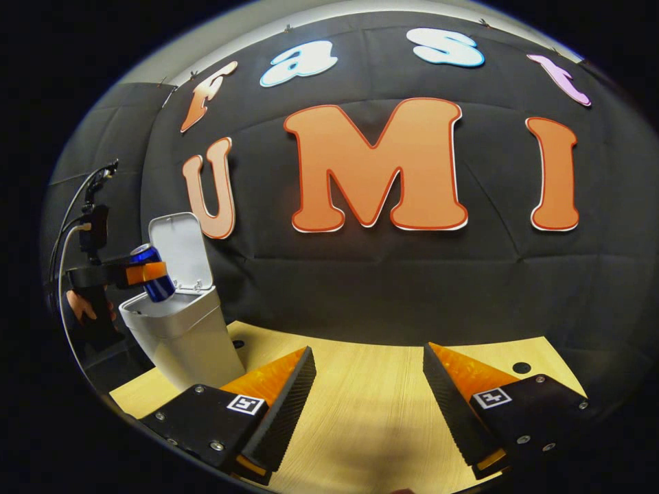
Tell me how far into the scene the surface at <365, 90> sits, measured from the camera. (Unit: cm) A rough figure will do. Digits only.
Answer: 35
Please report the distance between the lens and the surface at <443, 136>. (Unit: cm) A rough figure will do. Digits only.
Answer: 32
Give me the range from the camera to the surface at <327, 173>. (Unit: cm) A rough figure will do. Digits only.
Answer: 42
